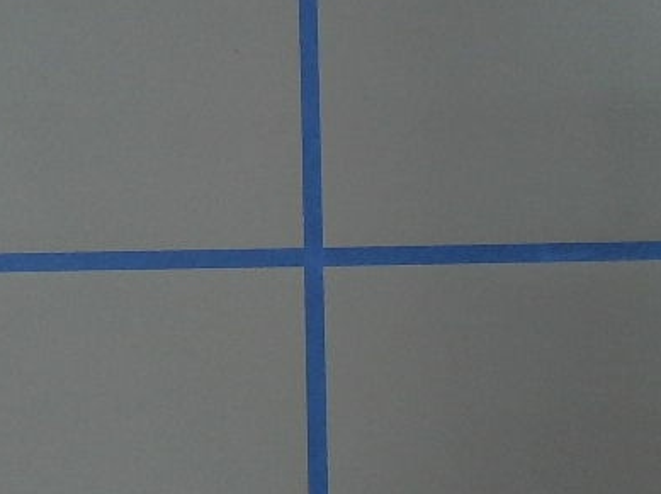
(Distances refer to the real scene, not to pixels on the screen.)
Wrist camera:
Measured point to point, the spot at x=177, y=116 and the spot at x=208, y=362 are 13.2cm apart.
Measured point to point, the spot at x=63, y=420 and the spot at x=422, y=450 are 18.3cm apart.
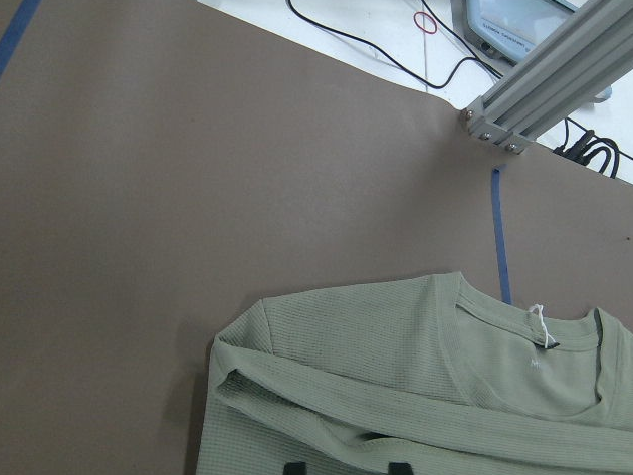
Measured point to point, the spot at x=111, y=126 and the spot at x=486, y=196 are 31.9cm apart.
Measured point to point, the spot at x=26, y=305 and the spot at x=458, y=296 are 29.1cm apart.
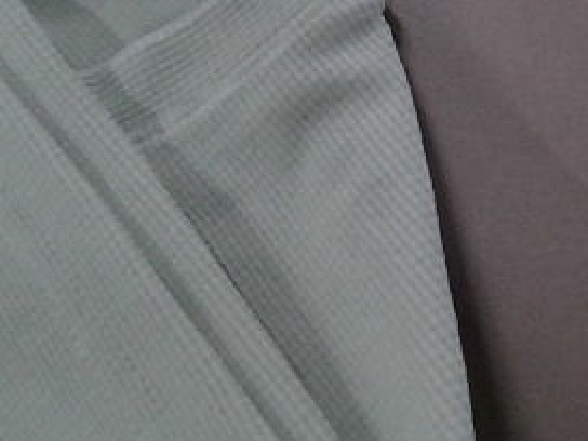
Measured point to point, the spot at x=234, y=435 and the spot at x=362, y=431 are 2.5cm apart.
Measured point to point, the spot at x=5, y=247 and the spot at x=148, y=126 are 4.1cm apart.
